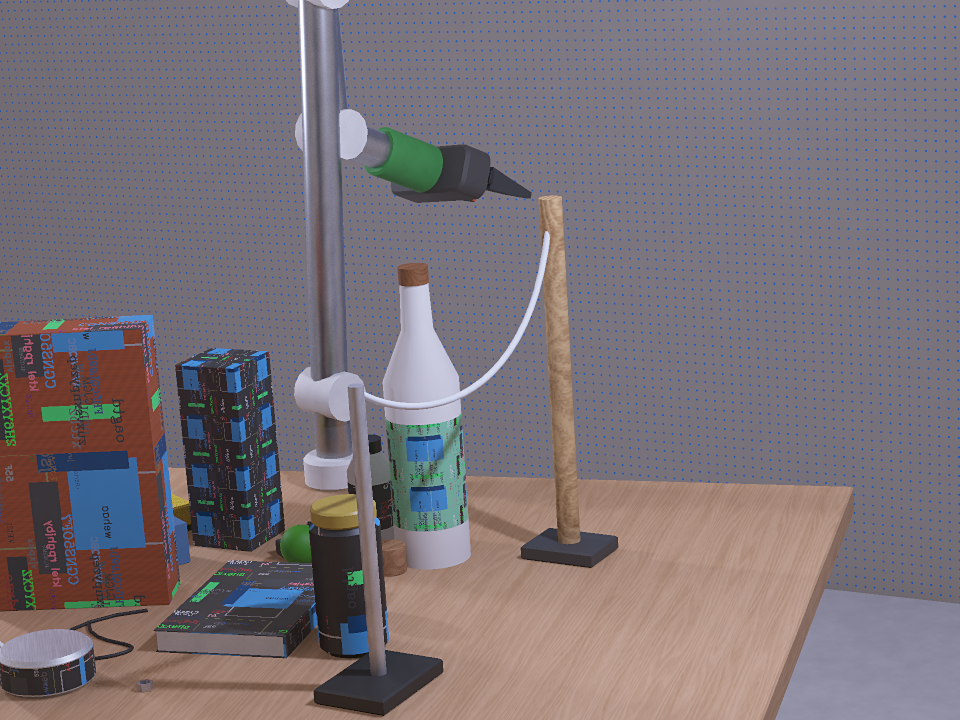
1. hey which is further back, the spot at pixel (x=171, y=408) or the book at (x=244, y=612)
The spot at pixel (x=171, y=408).
2. hey which is further back, the spot at pixel (x=920, y=359) or the bottle at (x=425, y=436)
The spot at pixel (x=920, y=359).
3. Less than 5 m from the camera: is that where the ball at (x=296, y=544) is? Answer yes or no.
Yes.
4. Estimate the camera's range to the spot at pixel (x=202, y=610). I need it in metres.
2.0 m.
5. Estimate the distance between the camera and the spot at pixel (x=154, y=428). I need it in metres.
2.1 m.
6. depth of the spot at pixel (x=137, y=442)
I need it in metres.
2.1 m.
